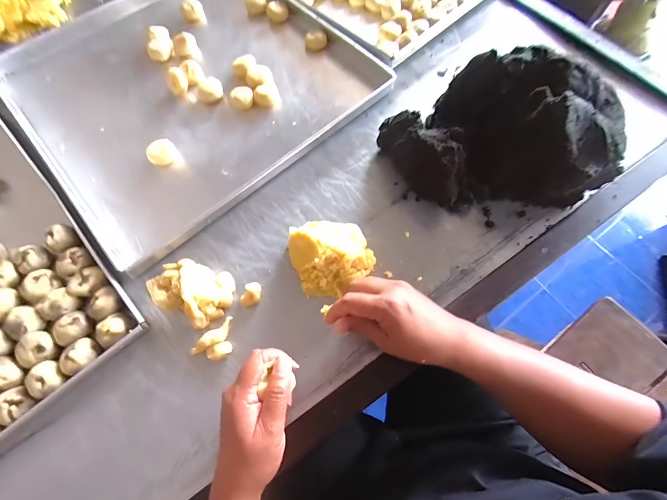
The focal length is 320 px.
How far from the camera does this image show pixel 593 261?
3.894 ft

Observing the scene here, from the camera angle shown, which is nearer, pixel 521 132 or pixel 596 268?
pixel 521 132

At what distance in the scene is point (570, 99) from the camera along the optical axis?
0.36 metres

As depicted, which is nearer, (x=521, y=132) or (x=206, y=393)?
(x=206, y=393)

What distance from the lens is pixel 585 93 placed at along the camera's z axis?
1.327 ft

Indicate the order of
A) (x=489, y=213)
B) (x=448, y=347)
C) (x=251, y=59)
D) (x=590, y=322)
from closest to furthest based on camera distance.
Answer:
(x=448, y=347)
(x=489, y=213)
(x=251, y=59)
(x=590, y=322)

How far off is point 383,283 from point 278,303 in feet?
0.49

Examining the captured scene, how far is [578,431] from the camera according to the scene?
1.108 feet

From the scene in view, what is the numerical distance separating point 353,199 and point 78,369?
15.84 inches

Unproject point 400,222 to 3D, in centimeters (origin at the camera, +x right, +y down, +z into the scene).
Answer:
(9.6, -3.9, 45.9)

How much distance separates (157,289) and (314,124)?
33.7cm

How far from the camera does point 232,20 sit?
628 mm

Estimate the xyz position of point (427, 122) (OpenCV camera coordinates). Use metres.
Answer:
(0.154, -0.208, 0.523)

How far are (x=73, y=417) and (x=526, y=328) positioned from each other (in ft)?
4.02

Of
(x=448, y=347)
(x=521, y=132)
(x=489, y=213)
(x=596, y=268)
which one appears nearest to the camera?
(x=448, y=347)

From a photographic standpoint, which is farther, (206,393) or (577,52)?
(577,52)

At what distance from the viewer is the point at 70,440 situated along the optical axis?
1.181 ft

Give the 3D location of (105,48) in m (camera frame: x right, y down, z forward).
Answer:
(-0.428, -0.378, 0.602)

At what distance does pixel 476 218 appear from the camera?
0.46 m

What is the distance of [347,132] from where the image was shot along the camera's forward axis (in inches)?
20.39

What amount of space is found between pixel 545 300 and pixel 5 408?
1337 millimetres

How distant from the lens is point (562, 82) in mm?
395

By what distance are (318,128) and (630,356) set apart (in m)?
0.72
